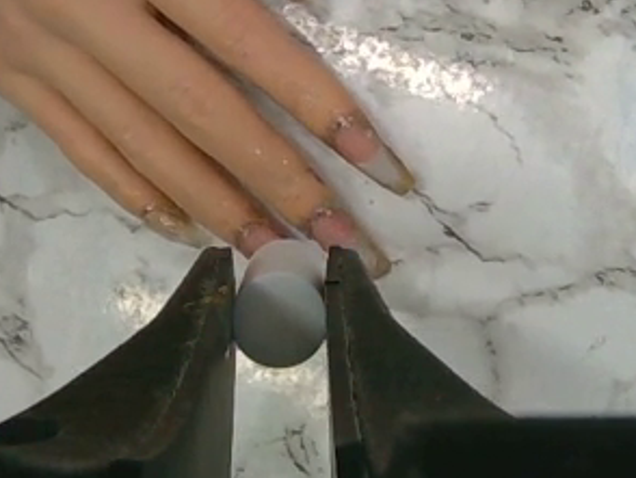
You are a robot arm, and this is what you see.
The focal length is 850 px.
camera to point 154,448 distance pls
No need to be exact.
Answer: Depth: 7 cm.
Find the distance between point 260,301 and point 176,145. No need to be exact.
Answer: Around 9 cm, point to point.
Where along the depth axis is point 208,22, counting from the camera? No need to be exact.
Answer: Roughly 20 cm.
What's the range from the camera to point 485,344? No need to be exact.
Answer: 21 cm.
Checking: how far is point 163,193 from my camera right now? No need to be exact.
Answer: Estimated at 23 cm.
